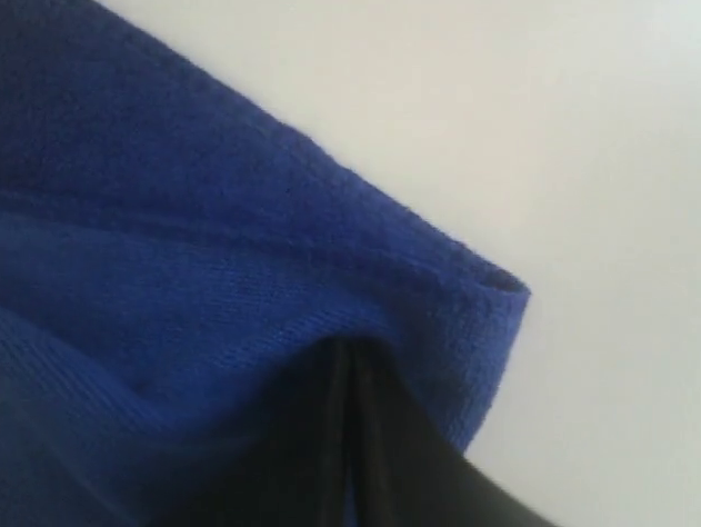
**Range to pixel (x=529, y=465)? Measure in m.**
0.128

**dist pixel (x=648, y=312) to pixel (x=423, y=353)? Measure in m.**
0.050

**When you look at this picture and think about how far things are from the camera, which would you say is nearer, pixel (x=328, y=446) or pixel (x=423, y=353)?**
pixel (x=328, y=446)

**Need depth of pixel (x=468, y=201) from the camera. Measure in m.**
0.119

**For this image, is pixel (x=206, y=128) less than 0.07 metres away from the camera?**
No.

**What depth would a depth sensor at the camera report for pixel (x=299, y=173)? Measure in m.**
0.120

**From where this photo was taken, how far away is pixel (x=648, y=312)? Measure in m.**
0.123

